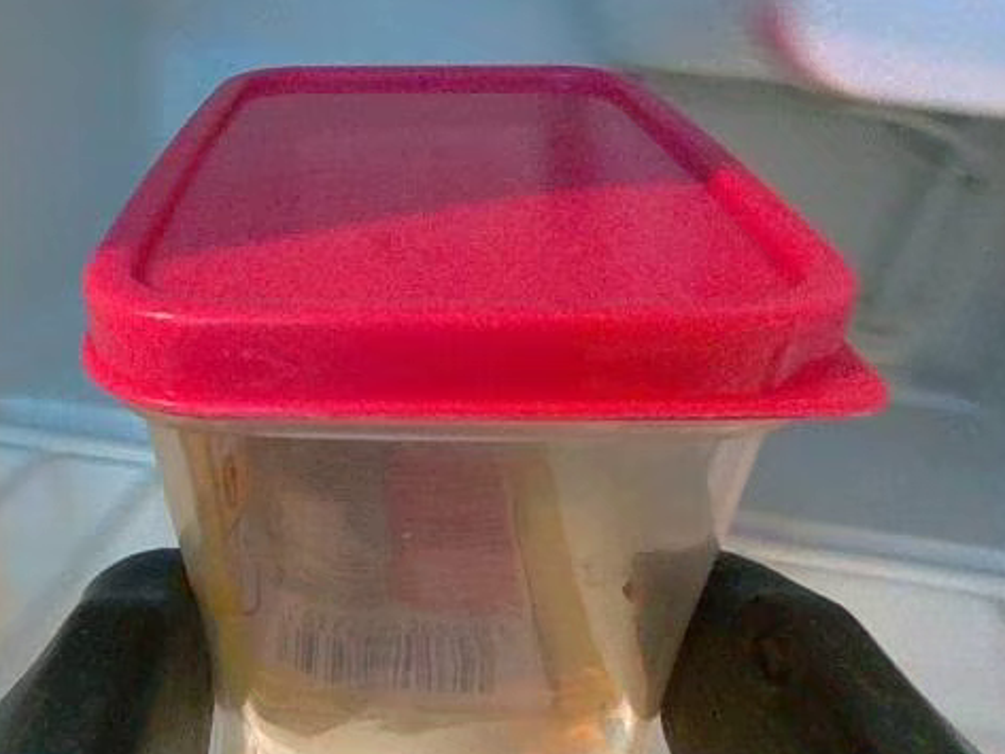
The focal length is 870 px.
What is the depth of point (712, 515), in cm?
7.3
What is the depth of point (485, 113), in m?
0.111
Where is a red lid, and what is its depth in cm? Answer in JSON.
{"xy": [464, 408], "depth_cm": 6.3}
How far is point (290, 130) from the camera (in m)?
0.105
